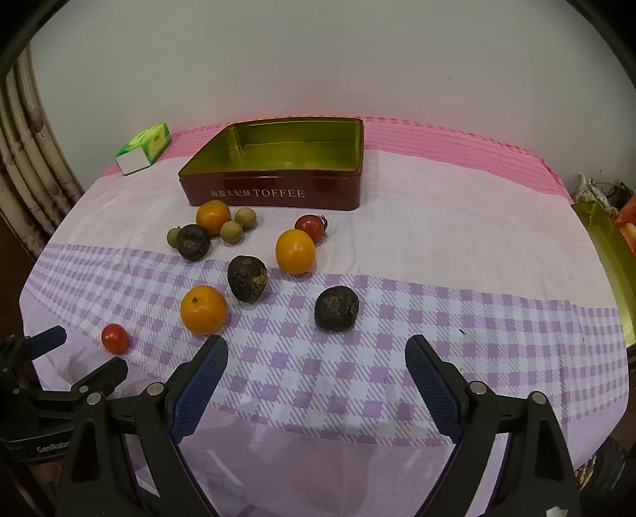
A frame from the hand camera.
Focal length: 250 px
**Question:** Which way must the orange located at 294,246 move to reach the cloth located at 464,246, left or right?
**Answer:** right

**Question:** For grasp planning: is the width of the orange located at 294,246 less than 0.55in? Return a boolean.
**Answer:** false

